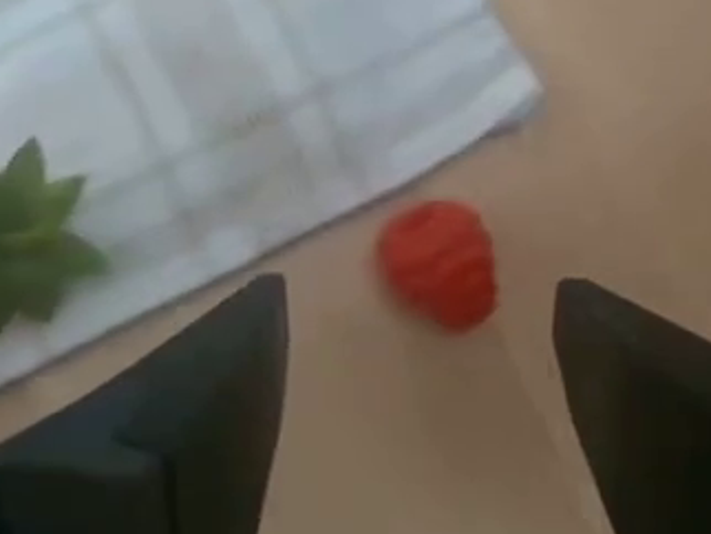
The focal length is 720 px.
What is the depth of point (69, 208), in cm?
14.6
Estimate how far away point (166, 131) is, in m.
0.154
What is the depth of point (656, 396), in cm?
7.7
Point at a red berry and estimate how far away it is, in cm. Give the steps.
Location: (436, 263)
Edges: (436, 201), (436, 325)
Apparent size = 325 - 201 = 124 px
Real size ≈ 2.6 cm
Depth = focal length × real size / apparent size = 720 × 2.6 / 124 = 15.1 cm
